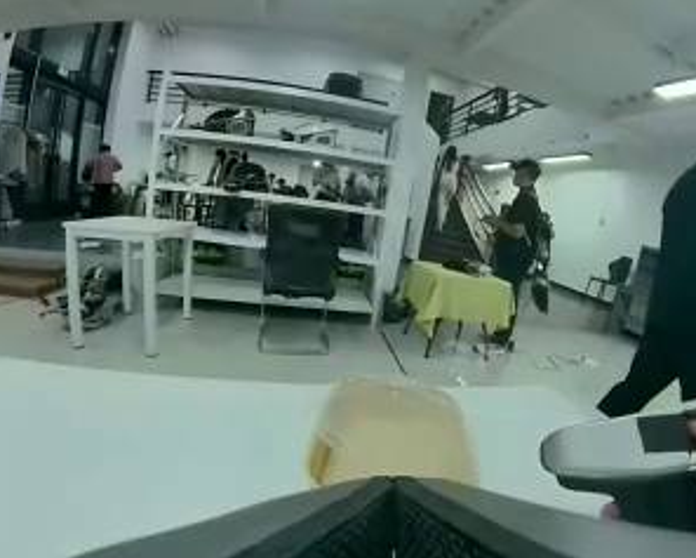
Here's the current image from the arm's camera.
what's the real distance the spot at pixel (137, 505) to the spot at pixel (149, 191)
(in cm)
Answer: The spot at pixel (137, 505) and the spot at pixel (149, 191) sit about 289 cm from each other.
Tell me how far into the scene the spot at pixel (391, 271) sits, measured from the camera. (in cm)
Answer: The spot at pixel (391, 271) sits 338 cm from the camera.
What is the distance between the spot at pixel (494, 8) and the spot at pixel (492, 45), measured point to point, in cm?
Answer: Going straight from the spot at pixel (494, 8) to the spot at pixel (492, 45) covers 69 cm.
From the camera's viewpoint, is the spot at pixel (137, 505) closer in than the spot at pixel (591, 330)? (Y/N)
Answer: Y
